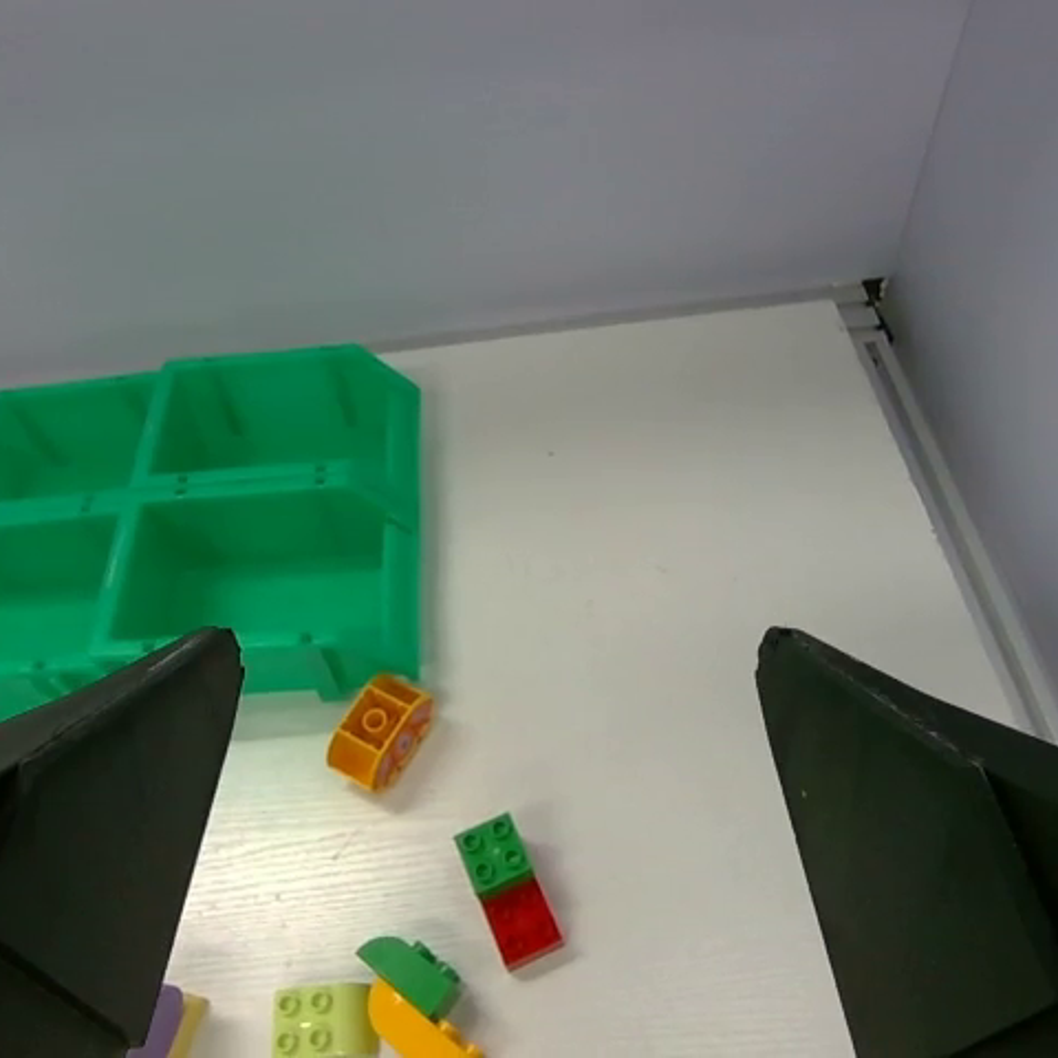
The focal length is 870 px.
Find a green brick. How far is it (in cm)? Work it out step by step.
Pixel: (492, 849)
Edges: (482, 825), (506, 886)
Span in pixels = sqrt((506 - 482)**2 + (886 - 825)**2) = 66 px
True span ~ 3.2 cm
Depth = focal length * true span / span in pixels = 870 * 3.2 / 66 = 42.2 cm
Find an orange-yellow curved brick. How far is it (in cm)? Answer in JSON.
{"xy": [400, 1023], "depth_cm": 40.0}
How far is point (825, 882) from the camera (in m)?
0.12
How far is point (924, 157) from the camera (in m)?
0.63
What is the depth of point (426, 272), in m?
0.69
